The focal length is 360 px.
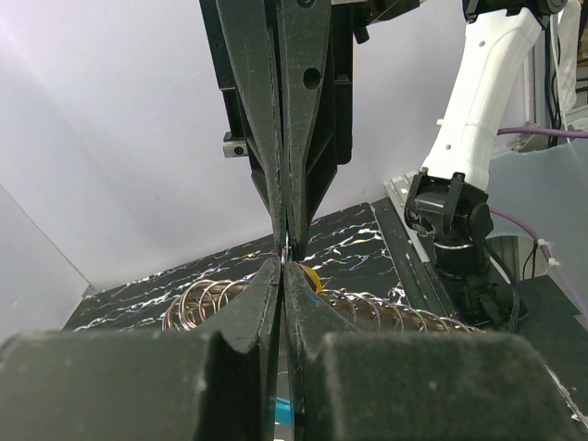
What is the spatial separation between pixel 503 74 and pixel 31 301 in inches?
35.57

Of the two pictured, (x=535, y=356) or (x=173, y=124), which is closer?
(x=535, y=356)

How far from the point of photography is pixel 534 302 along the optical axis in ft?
1.390

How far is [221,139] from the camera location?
67.8 centimetres

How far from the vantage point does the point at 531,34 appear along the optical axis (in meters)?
0.403

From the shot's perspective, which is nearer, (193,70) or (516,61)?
(516,61)

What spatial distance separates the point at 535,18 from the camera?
39.7cm

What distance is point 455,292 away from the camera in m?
0.467

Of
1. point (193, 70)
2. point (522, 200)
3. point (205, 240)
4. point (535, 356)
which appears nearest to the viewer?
point (535, 356)

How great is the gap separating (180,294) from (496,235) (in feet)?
1.856

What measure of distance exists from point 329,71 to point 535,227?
0.478 metres

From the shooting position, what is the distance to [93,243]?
0.814 meters

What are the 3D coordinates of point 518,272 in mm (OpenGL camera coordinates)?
(289, -67, -469)

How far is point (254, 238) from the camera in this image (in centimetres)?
78.6

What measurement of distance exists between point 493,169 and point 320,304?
2.248ft

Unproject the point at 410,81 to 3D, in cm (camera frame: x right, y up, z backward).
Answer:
(20.6, 24.5, -64.4)

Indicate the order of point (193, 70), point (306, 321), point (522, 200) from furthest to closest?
point (193, 70) > point (522, 200) > point (306, 321)

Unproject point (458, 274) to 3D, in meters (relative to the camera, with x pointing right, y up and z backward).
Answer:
(0.213, -0.070, -0.470)

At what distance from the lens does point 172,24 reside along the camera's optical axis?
56.9cm

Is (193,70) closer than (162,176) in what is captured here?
Yes

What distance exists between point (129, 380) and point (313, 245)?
0.653m

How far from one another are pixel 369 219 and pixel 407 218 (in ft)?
0.756

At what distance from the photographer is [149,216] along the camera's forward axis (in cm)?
76.8
